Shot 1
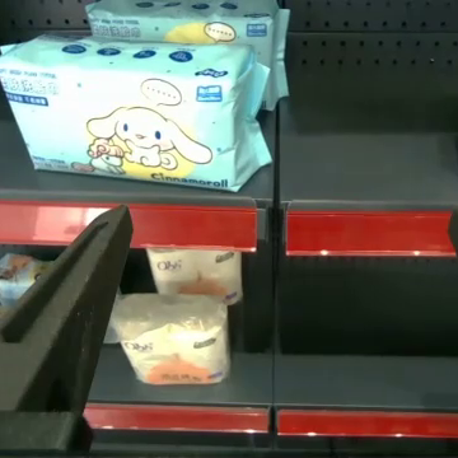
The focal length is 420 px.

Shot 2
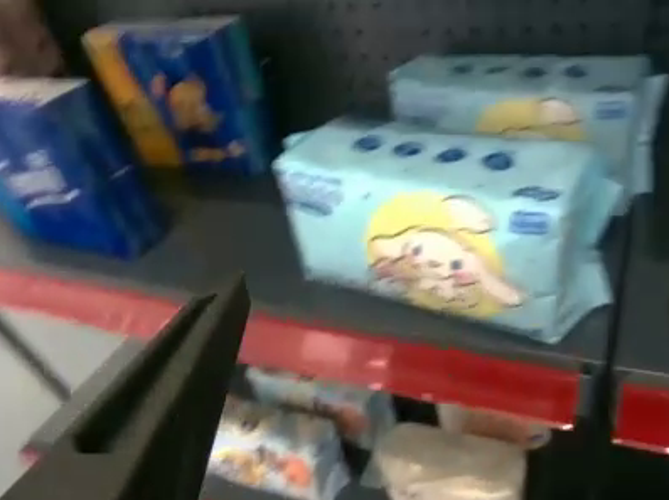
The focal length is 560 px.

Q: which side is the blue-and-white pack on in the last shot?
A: right
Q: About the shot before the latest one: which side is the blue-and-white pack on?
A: left
